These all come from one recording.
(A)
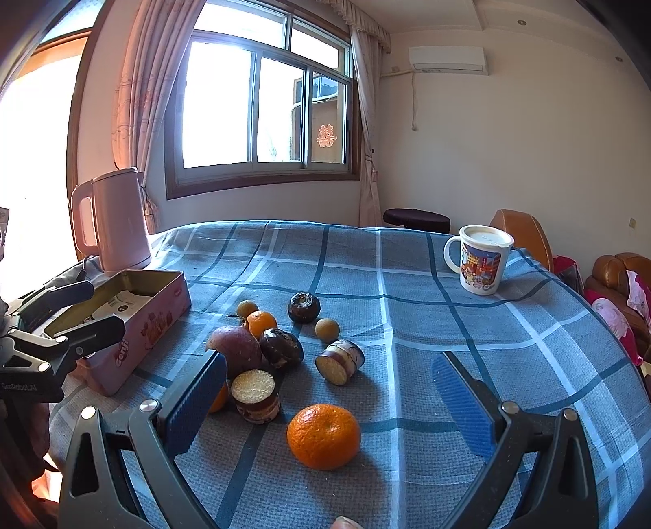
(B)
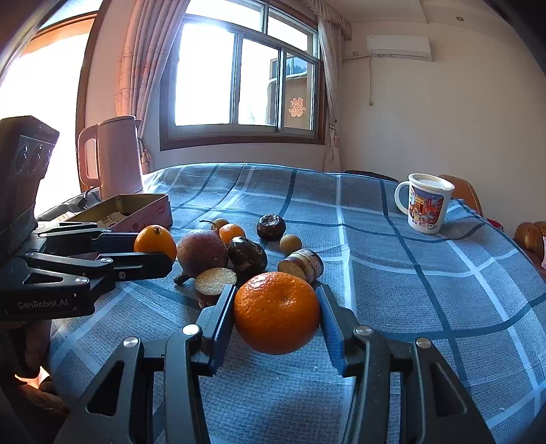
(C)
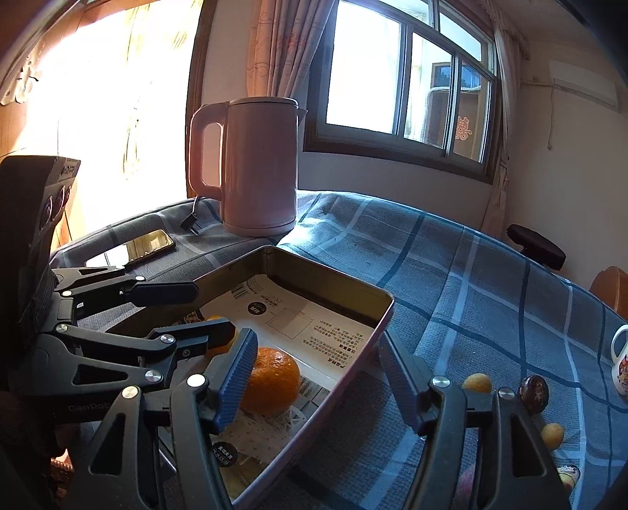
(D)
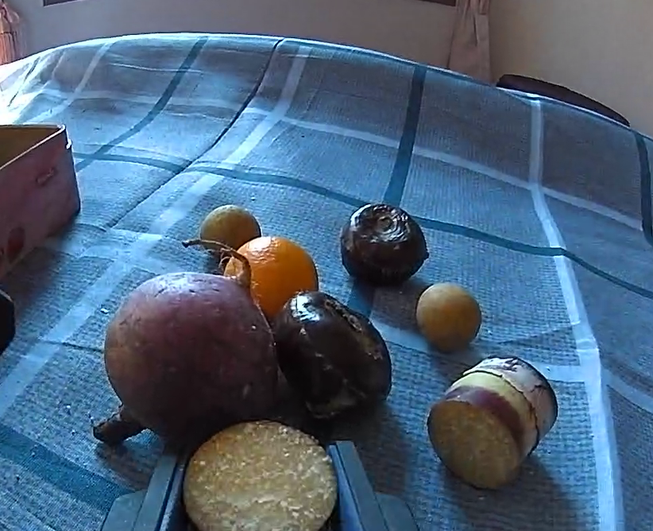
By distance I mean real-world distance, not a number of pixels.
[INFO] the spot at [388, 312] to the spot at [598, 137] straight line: 29.4 cm
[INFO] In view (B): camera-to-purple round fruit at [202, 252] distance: 17.5 cm
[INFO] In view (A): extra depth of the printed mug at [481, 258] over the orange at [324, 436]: 20.8 cm
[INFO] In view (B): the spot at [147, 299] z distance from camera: 16.2 cm
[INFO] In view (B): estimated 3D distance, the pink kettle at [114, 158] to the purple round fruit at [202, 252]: 46.5 cm
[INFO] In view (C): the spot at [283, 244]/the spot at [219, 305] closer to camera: the spot at [219, 305]
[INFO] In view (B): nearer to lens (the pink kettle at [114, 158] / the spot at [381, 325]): the spot at [381, 325]
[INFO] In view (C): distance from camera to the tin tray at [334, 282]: 23.2 cm
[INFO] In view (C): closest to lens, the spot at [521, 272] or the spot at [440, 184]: the spot at [521, 272]
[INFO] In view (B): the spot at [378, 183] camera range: 42.8 cm
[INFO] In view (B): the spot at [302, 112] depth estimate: 206.1 cm
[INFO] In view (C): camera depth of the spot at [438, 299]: 27.6 cm
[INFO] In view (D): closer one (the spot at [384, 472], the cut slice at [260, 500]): the cut slice at [260, 500]
